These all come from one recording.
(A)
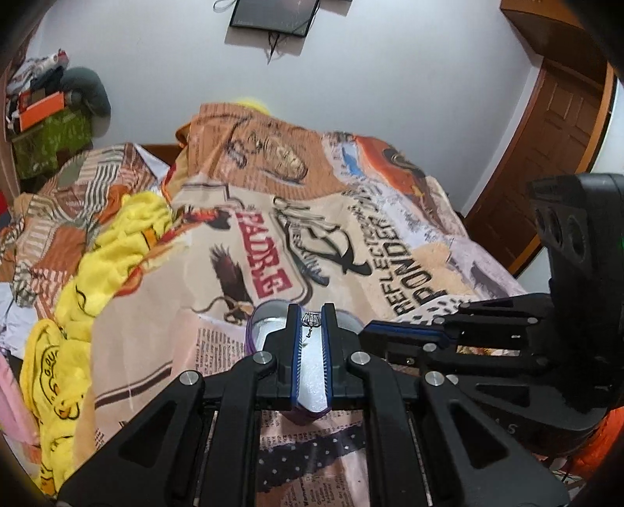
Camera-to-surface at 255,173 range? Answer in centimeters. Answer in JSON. {"estimate_cm": 46.1}
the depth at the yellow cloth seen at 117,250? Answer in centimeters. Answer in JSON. {"estimate_cm": 25.1}
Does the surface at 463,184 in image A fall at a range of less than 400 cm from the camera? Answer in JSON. {"estimate": true}
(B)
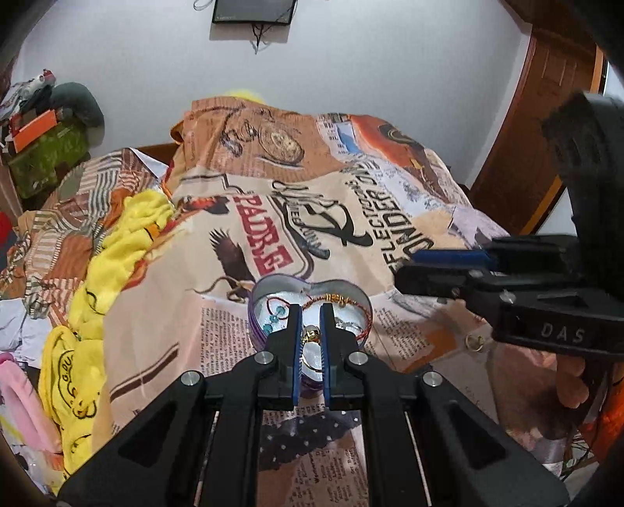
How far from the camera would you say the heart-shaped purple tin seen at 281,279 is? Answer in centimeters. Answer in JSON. {"estimate_cm": 20.5}
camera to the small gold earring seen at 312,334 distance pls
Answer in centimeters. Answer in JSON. {"estimate_cm": 16.6}
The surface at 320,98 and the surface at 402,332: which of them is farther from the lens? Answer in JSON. {"estimate": "surface at 320,98"}
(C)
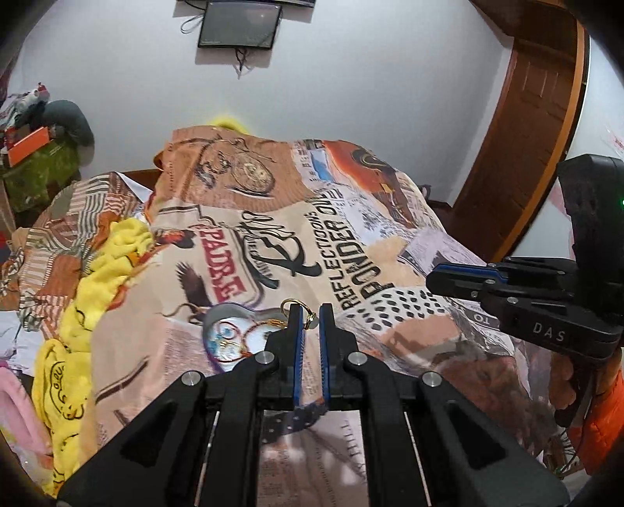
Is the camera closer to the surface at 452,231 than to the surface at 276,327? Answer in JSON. {"estimate": false}
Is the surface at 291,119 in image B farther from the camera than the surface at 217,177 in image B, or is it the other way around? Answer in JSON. {"estimate": "surface at 291,119 in image B"}
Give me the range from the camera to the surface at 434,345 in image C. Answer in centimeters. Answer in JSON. {"estimate_cm": 22.5}
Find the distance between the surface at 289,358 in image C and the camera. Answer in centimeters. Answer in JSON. {"estimate_cm": 8.0}
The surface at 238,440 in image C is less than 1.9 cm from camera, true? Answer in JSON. {"estimate": false}
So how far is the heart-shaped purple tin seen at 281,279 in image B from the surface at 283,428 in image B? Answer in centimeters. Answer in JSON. {"estimate_cm": 12.2}
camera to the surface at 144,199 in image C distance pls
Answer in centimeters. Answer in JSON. {"estimate_cm": 71.3}
